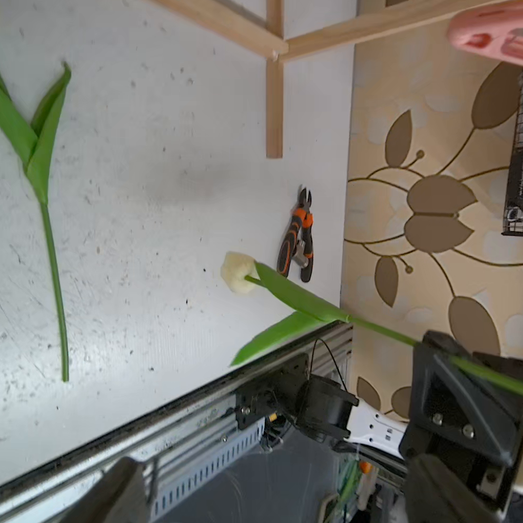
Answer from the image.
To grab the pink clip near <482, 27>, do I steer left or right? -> My answer: right.
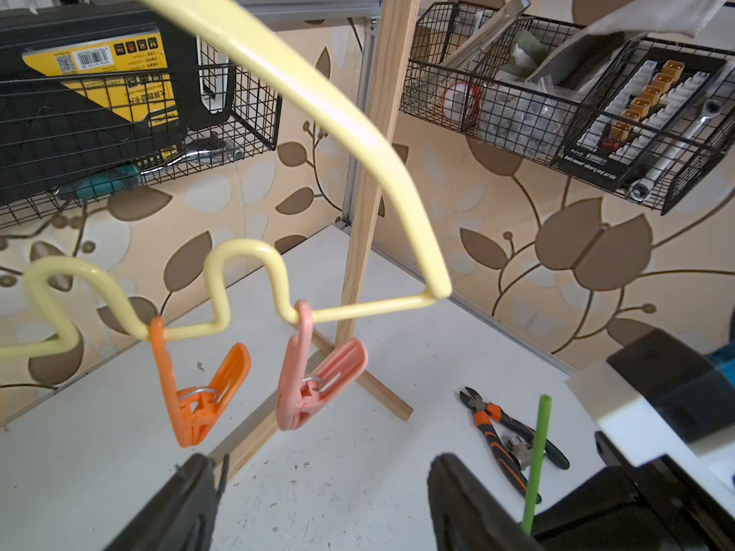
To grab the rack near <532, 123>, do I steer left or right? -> My answer: right.
